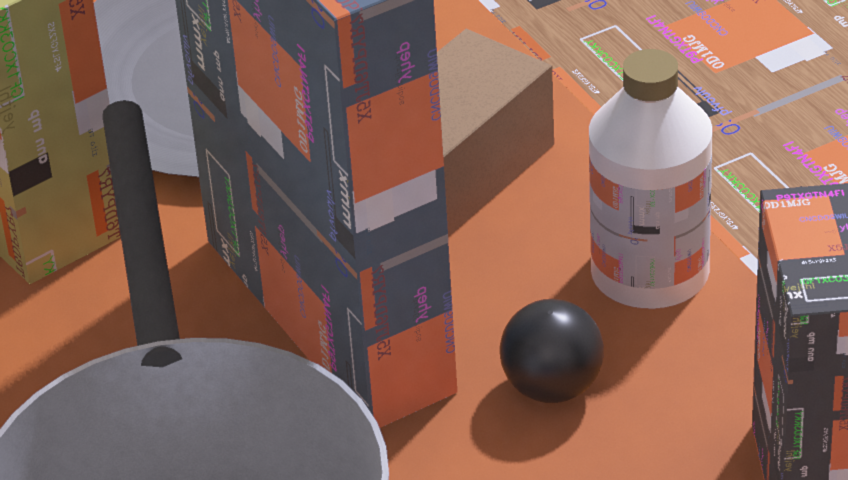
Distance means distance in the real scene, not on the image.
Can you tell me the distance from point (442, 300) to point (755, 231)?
1409 millimetres

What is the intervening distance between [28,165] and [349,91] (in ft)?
0.925

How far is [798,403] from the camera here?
1370 mm

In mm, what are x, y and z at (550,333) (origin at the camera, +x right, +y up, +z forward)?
(68, -50, 1497)

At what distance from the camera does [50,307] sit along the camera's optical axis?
161.4 centimetres

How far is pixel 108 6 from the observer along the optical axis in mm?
1810

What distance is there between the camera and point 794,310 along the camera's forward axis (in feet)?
4.378

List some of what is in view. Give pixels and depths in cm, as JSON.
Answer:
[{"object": "bottle", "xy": [650, 187], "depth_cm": 152.9}]

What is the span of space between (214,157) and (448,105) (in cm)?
14.8

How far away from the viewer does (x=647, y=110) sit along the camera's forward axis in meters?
1.517

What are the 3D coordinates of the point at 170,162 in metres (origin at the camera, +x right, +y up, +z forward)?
(-0.153, 0.047, 1.686)

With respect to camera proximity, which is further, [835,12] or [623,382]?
[835,12]

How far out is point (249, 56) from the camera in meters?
1.464

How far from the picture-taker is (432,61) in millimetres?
1391

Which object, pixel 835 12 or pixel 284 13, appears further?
pixel 835 12

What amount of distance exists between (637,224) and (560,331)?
0.088 meters

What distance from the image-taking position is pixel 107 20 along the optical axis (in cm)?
180.1

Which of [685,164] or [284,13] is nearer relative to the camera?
[284,13]
